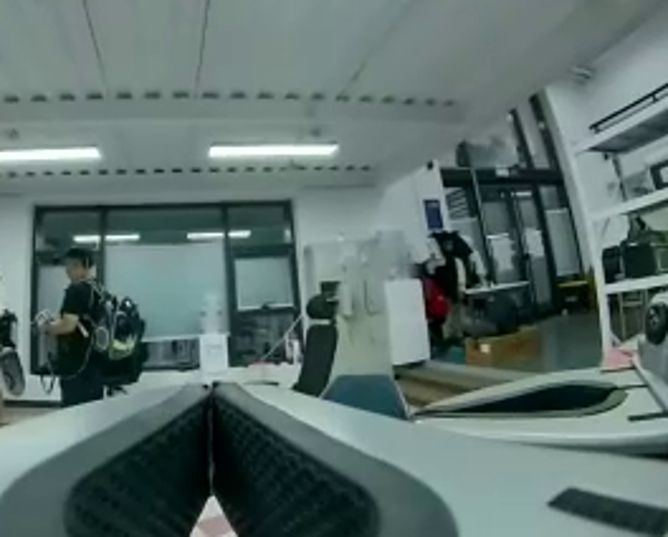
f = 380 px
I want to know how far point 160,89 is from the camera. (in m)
Maybe 2.629 m.
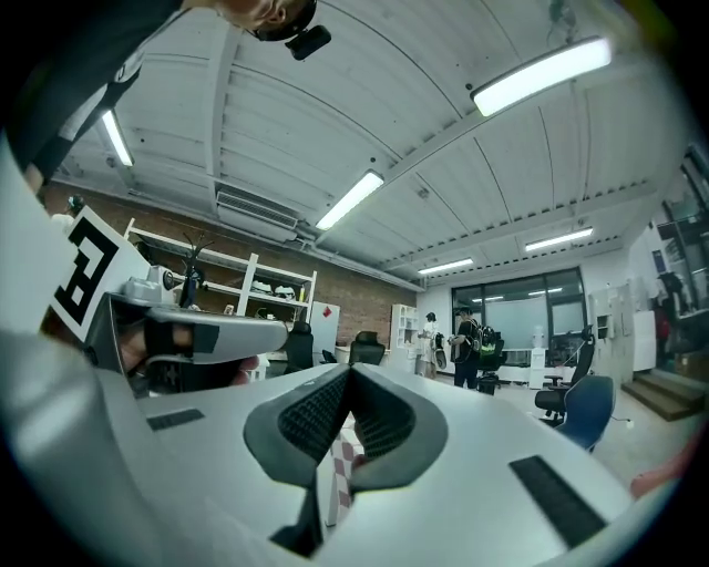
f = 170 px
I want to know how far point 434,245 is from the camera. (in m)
Maybe 3.246 m.
